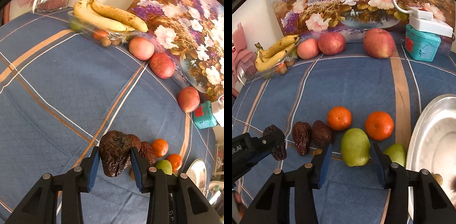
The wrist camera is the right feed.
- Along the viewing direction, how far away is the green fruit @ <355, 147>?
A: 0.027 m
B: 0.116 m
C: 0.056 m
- B
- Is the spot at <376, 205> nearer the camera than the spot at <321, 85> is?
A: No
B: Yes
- B
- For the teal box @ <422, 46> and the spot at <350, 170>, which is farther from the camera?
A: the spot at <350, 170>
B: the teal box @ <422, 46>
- B
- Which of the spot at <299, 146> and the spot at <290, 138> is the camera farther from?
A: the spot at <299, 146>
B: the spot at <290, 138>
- B
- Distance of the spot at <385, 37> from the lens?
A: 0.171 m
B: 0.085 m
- A
